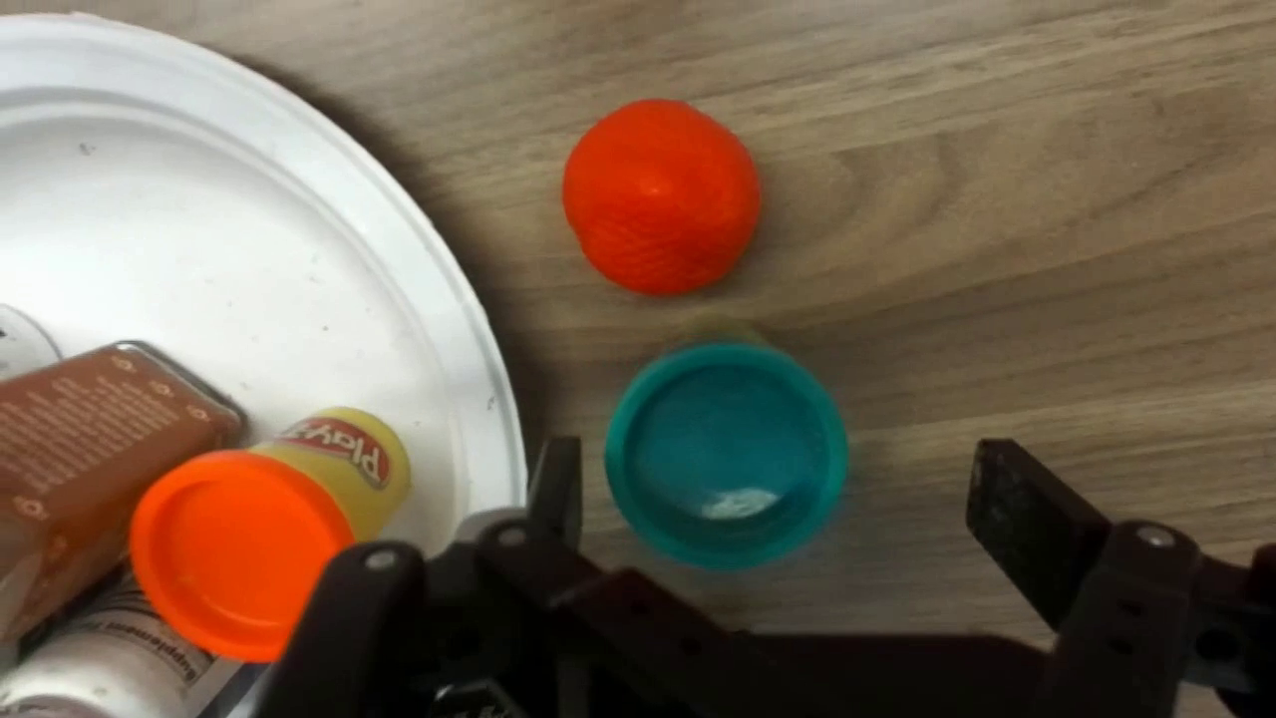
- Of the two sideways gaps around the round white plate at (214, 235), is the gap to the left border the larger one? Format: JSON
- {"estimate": "no"}
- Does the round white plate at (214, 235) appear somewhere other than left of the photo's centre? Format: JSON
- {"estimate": "no"}
